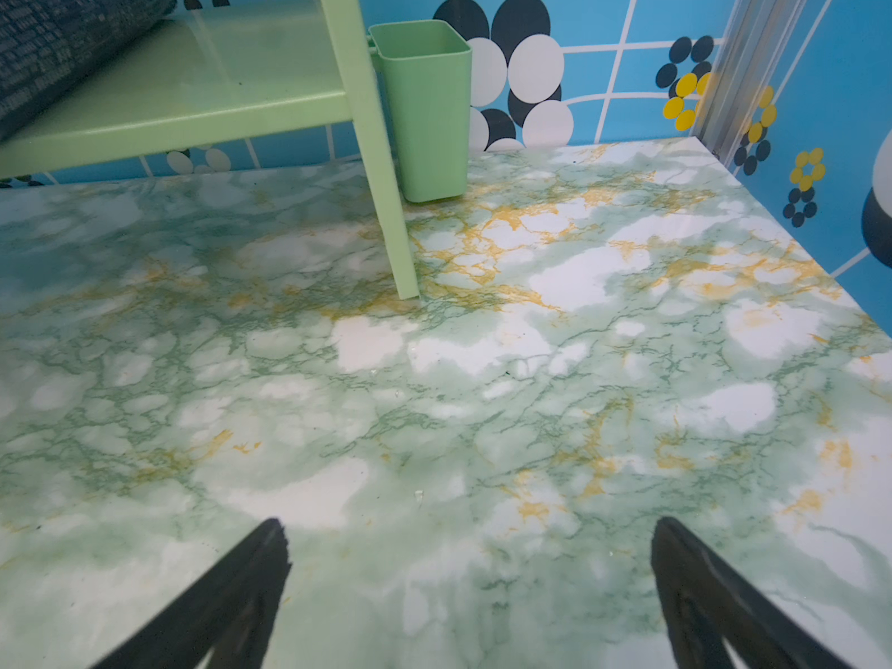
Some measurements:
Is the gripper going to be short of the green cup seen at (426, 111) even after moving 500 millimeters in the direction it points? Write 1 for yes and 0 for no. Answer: 0
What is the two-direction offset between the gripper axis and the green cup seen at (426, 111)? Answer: It's 25 millimeters to the left and 95 millimeters up in the gripper's frame.
